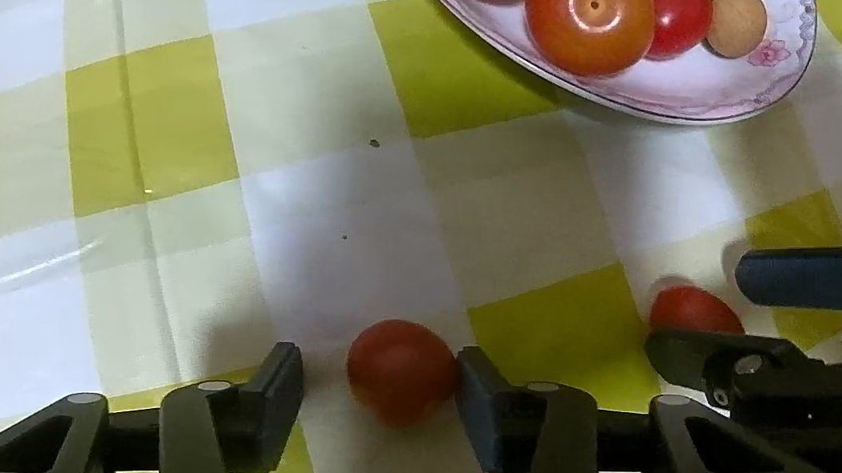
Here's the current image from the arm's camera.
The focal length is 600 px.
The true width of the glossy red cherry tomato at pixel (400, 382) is 27 mm.
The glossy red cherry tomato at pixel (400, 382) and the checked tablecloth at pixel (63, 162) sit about 128 mm from each other.
